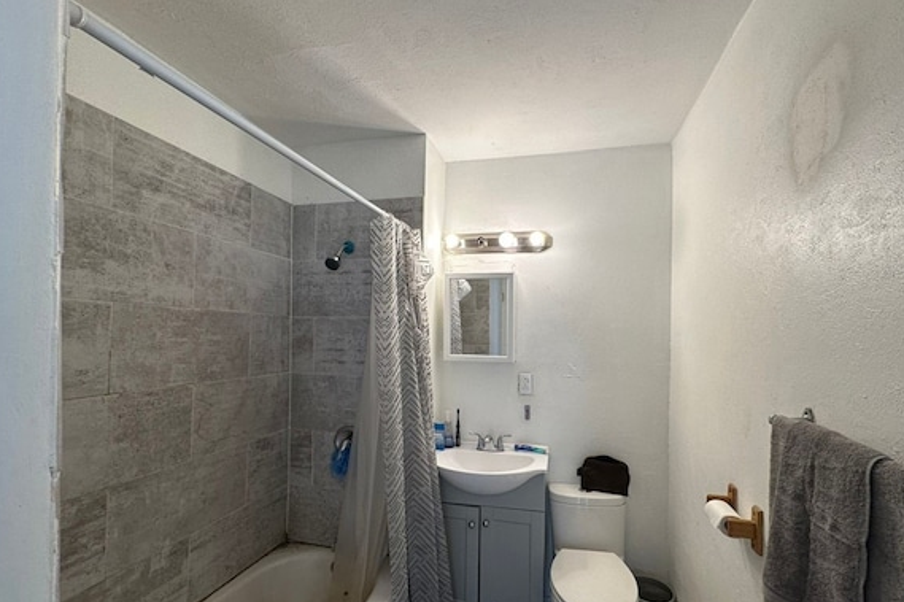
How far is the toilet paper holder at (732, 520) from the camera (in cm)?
105.3
